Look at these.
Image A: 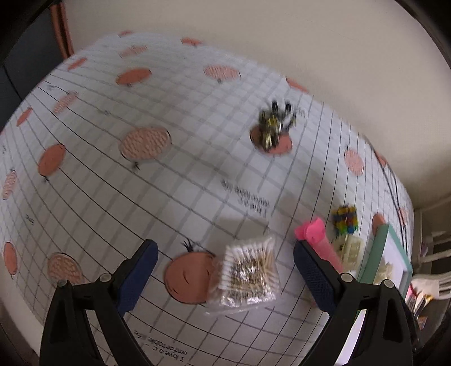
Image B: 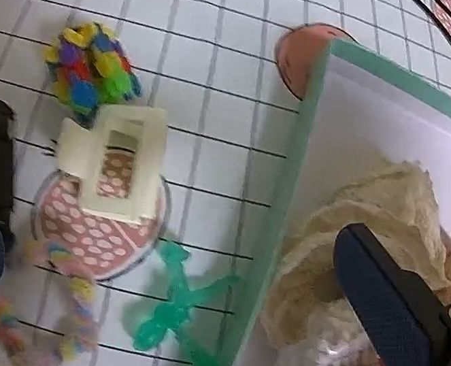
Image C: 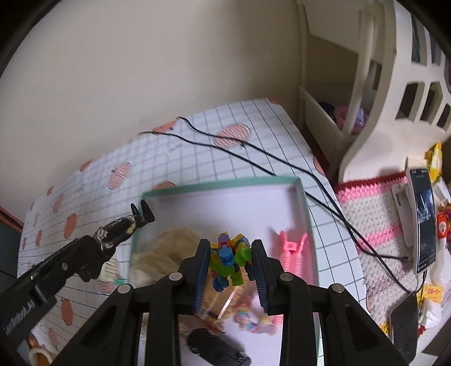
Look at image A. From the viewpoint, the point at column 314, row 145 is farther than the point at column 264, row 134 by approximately 5.2 centimetres.
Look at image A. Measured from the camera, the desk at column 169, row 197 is 19.4 centimetres away.
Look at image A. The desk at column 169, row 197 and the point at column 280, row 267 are 15.8 centimetres apart.
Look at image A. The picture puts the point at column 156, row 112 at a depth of 22.8 centimetres.
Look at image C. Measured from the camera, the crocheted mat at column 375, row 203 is 20.3 centimetres away.
